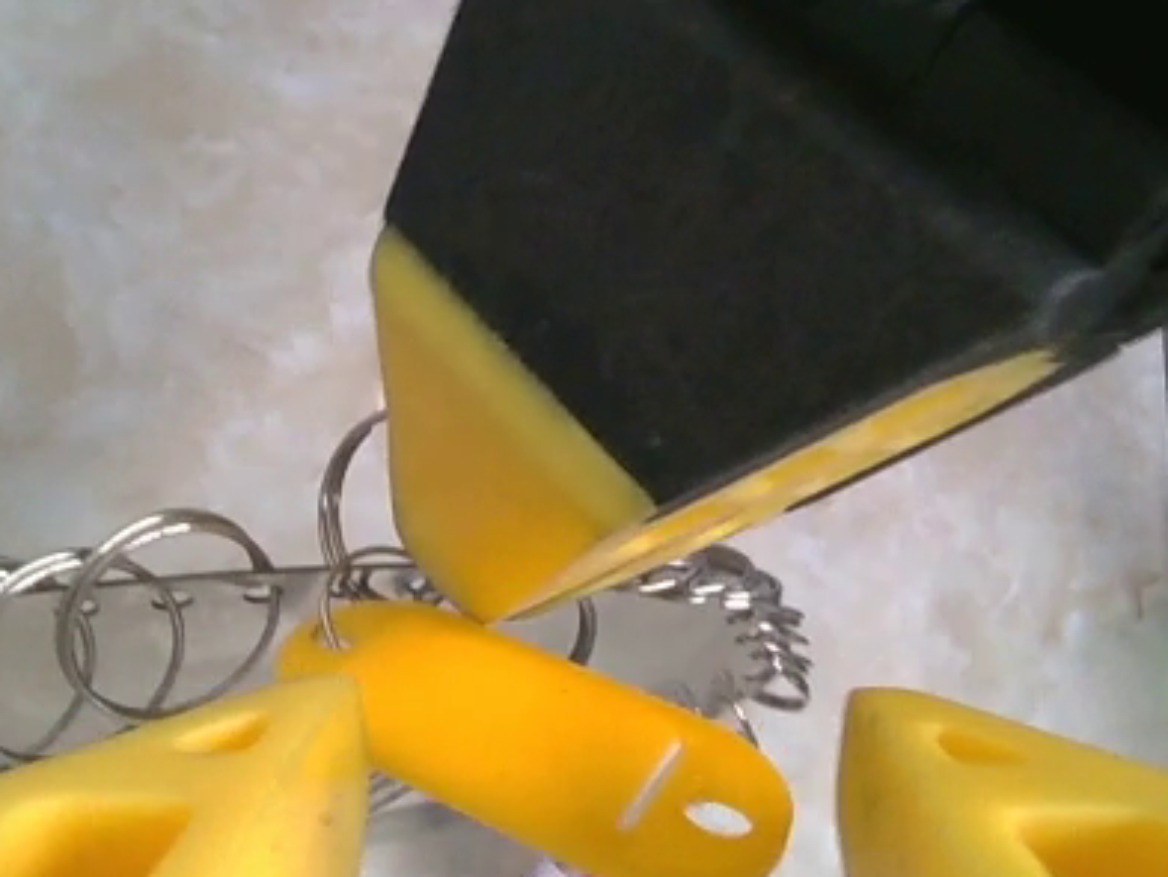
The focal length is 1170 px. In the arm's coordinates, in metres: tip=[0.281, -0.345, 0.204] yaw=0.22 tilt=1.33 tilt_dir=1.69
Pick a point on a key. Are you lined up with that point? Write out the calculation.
Key: at (560, 738)
Where the gripper would land if lowered vertically: (556, 803)
Error right in the image ≈ 0.000 m
Error up in the image ≈ 0.006 m
Image right, in the arm's axes = (cos(yaw), sin(yaw)) = (cos(0.22), sin(0.22)) = (0.976, 0.218)
Image up, in the arm's axes = (-sin(yaw), cos(yaw)) = (-0.218, 0.976)
Move = error right × image right + error up × image up = 0.000 × (0.976, 0.218) + 0.006 × (-0.218, 0.976) = (-0.001, 0.006) m
Target = tip + move = (0.281, -0.345) + (-0.001, 0.006) = (0.280, -0.339) m
Length of the move = √((-0.001)² + 0.006²) = 0.006 m
Lined up (within 0.02 m)? 0.006 < 0.02, so yes
